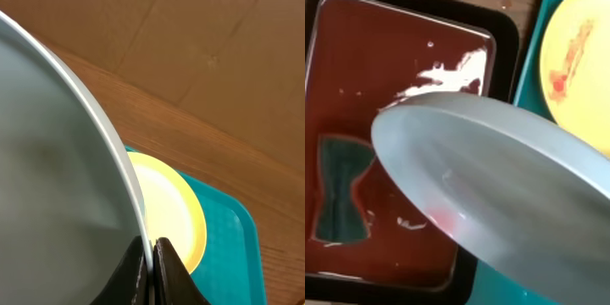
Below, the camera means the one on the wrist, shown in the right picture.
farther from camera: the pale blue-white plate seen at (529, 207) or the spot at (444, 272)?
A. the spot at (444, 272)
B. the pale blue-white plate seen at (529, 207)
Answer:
A.
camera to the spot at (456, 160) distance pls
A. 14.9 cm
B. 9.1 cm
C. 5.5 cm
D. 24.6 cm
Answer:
D.
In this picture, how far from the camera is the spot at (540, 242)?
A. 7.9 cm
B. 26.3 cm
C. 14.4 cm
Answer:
B.
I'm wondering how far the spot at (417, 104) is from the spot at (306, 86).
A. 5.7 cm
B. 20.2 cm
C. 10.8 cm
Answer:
B.
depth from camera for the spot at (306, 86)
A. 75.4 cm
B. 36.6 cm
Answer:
B.
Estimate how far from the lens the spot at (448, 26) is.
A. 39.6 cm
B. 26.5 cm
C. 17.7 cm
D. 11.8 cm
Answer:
A.
